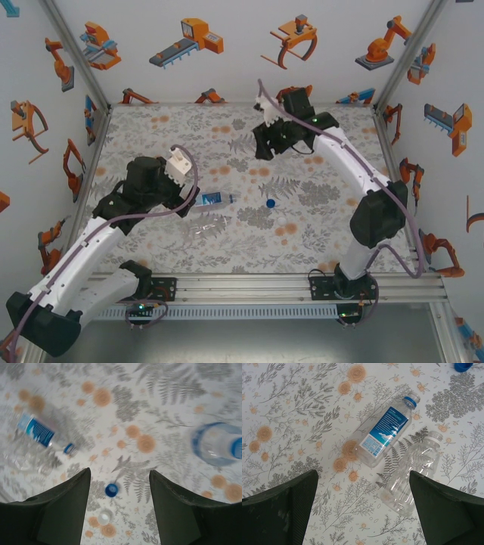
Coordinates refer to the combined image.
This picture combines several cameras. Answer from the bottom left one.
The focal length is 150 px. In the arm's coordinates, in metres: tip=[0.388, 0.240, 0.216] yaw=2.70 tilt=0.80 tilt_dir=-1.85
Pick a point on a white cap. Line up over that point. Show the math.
White cap: at (104, 516)
Where the gripper would land: (135, 454)
Error right in the image ≈ -0.076 m
Error up in the image ≈ -0.155 m
Image right, in the arm's axes = (cos(yaw), sin(yaw)) = (cos(2.70), sin(2.70)) = (-0.904, 0.427)
Image up, in the arm's axes = (-sin(yaw), cos(yaw)) = (-0.427, -0.904)
Move = error right × image right + error up × image up = -0.076 × (-0.904, 0.427) + (-0.155) × (-0.427, -0.904) = (0.135, 0.108) m
Goal = tip + move = (0.388, 0.240) + (0.135, 0.108) = (0.523, 0.348) m
Distance to move = √(0.135² + 0.108²) = 0.173 m
Already lined up (within 0.02 m)? 0.173 ≥ 0.02, so no
